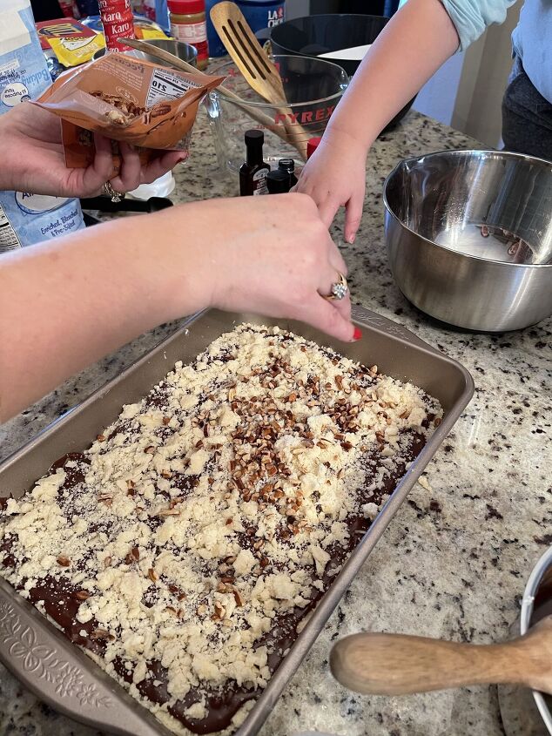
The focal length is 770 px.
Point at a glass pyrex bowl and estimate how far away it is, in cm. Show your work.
Location: (298, 113)
Opposite edges: (214, 134), (346, 77)
Apparent span = √((346 - 214)² + (134 - 77)²) = 144 px
Physical span ≈ 19.6 cm
Distance = focal length · physical span / apparent span = 770 · 19.6 / 144 = 104.8 cm
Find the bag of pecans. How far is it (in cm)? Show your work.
Location: (125, 107)
Opposite edges: (35, 104), (221, 81)
Apparent span = √((221 - 35)² + (104 - 81)²) = 187 px
Physical span ≈ 17.7 cm
Distance = focal length · physical span / apparent span = 770 · 17.7 / 187 = 72.9 cm
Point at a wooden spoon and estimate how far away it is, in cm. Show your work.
Location: (220, 91)
Opposite edges: (126, 38), (302, 146)
Apparent span = √((302 - 126)² + (146 - 38)²) = 206 px
Physical span ≈ 25.2 cm
Distance = focal length · physical span / apparent span = 770 · 25.2 / 206 = 94.2 cm
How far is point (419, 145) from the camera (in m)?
1.129
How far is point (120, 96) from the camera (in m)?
0.720
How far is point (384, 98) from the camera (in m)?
0.816
